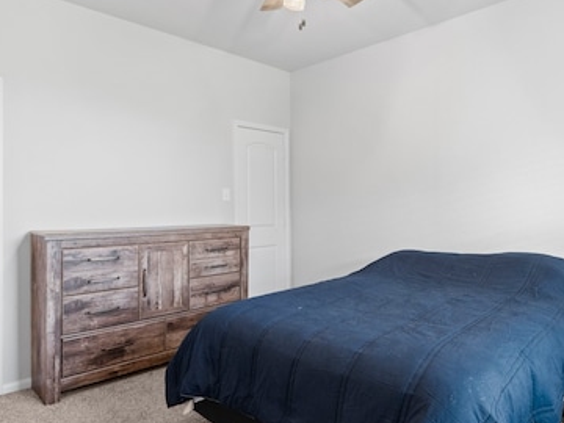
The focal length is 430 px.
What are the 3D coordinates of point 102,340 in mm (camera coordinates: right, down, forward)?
(-1171, 858, 3021)

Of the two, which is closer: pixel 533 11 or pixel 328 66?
pixel 533 11

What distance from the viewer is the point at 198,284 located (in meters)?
3.45

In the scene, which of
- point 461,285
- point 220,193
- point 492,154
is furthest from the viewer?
point 220,193

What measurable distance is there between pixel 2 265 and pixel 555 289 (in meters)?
3.37

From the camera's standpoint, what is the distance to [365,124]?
12.8 ft

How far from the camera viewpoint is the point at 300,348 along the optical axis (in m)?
1.71

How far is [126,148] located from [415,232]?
2.45m

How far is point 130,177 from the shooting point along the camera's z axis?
3.57 meters

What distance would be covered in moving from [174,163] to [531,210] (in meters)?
2.86

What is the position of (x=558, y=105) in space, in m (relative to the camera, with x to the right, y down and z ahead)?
(1.87, -0.71, 2.68)

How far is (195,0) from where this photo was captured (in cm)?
311

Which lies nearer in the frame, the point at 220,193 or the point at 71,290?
the point at 71,290

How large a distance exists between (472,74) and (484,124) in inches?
16.1

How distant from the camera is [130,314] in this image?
3.13 metres

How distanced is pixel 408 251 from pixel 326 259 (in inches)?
51.0

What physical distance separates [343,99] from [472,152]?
143 cm

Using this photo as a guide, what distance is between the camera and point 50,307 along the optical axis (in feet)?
9.29

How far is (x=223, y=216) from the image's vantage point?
4.14m

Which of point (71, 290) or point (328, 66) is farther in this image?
point (328, 66)

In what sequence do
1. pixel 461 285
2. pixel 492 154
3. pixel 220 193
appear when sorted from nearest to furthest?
pixel 461 285
pixel 492 154
pixel 220 193

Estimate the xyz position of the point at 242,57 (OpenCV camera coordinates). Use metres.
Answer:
(-0.36, -1.51, 4.22)

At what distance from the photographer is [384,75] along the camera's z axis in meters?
3.74
